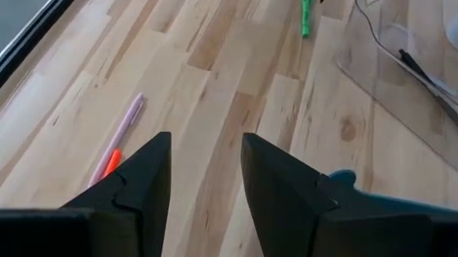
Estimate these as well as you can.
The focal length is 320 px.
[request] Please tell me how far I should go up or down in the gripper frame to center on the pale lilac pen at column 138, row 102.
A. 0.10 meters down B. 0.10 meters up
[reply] A. 0.10 meters down
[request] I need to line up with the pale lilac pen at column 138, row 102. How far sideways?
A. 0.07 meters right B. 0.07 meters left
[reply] B. 0.07 meters left
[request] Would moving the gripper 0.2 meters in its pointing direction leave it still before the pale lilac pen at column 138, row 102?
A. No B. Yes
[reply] B. Yes
